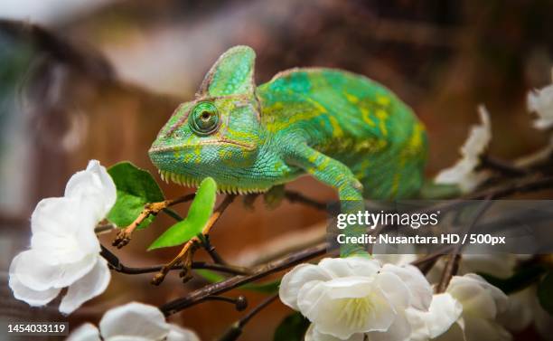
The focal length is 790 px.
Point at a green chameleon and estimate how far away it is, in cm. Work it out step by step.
Location: (293, 133)
Edge pixels: (165, 125), (426, 144)
Size in the image = sqrt((426 - 165)**2 + (144 - 125)**2) = 262 px
Physical size ~ 11.1 cm
Distance from the camera = focal length * physical size / size in the image = 790 * 11.1 / 262 = 33.5 cm
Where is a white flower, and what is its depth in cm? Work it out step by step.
Location: (67, 243)
Edge pixels: (42, 305), (98, 162)
Size in the image = sqrt((98 - 42)**2 + (305 - 162)**2) = 154 px
Physical size ~ 5.5 cm
Distance from the camera = focal length * physical size / size in the image = 790 * 5.5 / 154 = 28.2 cm
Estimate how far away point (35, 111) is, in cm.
39.3
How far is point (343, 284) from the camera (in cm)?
28.5
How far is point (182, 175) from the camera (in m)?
0.31
